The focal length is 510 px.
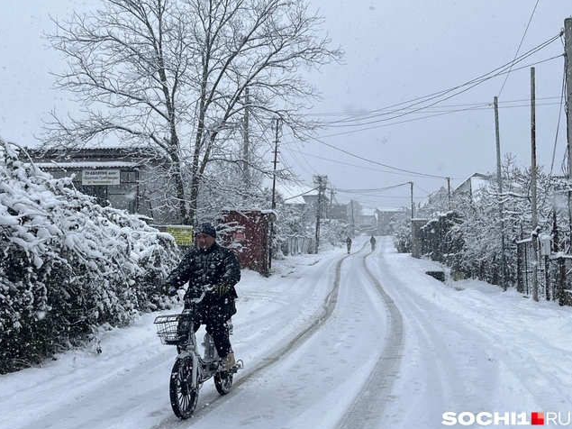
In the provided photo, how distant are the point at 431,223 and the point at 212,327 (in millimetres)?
39065

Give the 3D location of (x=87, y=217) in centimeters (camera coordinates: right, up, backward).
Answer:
(-304, -5, -783)

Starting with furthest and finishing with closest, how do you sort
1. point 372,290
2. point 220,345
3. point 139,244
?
point 372,290
point 139,244
point 220,345

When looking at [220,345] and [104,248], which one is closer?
[220,345]

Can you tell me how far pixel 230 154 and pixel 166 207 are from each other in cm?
390

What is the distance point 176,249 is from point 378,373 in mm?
6368

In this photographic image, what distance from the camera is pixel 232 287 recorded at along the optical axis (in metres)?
5.16

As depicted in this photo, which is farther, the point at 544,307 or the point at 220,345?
the point at 544,307

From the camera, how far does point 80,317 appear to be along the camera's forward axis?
280 inches

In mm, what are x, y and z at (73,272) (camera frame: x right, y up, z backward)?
(-2874, -786, -6902)

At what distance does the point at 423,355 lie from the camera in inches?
283

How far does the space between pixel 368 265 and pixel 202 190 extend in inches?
657

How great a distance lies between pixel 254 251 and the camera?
2265cm

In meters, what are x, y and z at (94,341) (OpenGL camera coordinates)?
(-2.69, -1.78, -7.17)

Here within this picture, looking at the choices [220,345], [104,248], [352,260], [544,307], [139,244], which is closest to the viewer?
[220,345]

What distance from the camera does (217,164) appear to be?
18411 millimetres

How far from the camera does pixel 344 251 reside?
62.4 m

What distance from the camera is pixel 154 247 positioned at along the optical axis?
9.93 meters

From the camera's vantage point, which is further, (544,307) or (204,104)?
(204,104)

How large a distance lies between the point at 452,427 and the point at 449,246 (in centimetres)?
3053

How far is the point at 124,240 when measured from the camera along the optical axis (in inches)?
352

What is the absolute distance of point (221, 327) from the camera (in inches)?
206

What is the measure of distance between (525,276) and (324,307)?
816 centimetres
